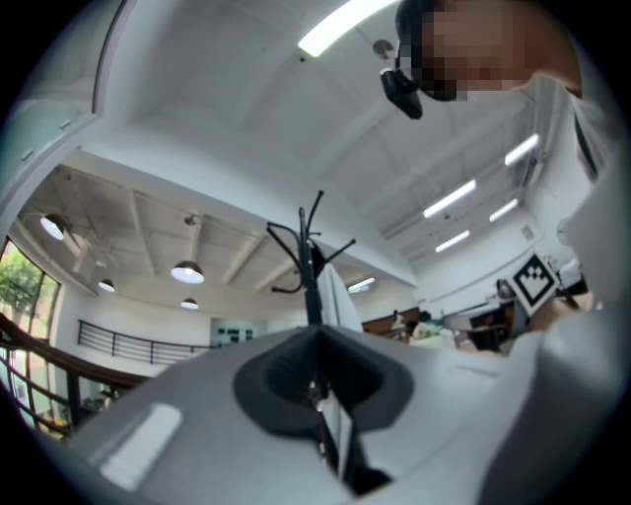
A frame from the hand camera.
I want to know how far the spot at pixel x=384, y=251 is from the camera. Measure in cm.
351.3 cm
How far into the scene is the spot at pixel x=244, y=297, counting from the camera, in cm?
573.8 cm
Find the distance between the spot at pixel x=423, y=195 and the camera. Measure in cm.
313.6 cm
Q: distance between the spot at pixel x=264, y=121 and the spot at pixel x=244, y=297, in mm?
6012 mm
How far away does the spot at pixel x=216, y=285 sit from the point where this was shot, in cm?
507.7 cm
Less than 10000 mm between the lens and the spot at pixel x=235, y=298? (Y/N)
Y
